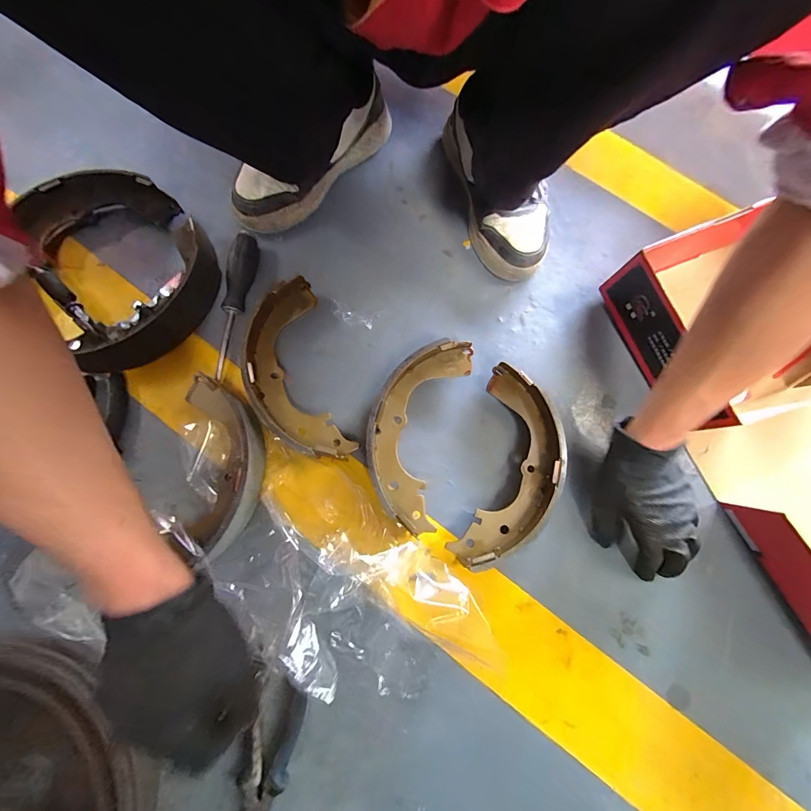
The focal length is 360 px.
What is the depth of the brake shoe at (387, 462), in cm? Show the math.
Edge pixels: (456, 340), (412, 534)
Actual span across the view ≈ 23.8 cm
Apparent span = √((456 − 412)² + (534 − 340)²) = 199 px
Distance = focal length × actual span ÷ apparent span = 360 × 23.8 ÷ 199 = 43.1 cm
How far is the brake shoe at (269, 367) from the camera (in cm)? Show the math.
Edge pixels: (282, 282), (333, 458)
Actual span across the view ≈ 22.2 cm
Apparent span = √((333 − 282)² + (458 − 282)²) = 183 px
Distance = focal length × actual span ÷ apparent span = 360 × 22.2 ÷ 183 = 43.7 cm
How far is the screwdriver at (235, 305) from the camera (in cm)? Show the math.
Edge pixels: (250, 235), (215, 380)
Actual span across the view ≈ 19.5 cm
Apparent span = √((250 − 215)² + (380 − 235)²) = 149 px
Distance = focal length × actual span ÷ apparent span = 360 × 19.5 ÷ 149 = 47.1 cm
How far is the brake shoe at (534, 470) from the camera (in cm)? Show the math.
Edge pixels: (523, 373), (472, 570)
Actual span across the view ≈ 24.3 cm
Apparent span = √((523 − 472)² + (570 − 373)²) = 203 px
Distance = focal length × actual span ÷ apparent span = 360 × 24.3 ÷ 203 = 43.1 cm
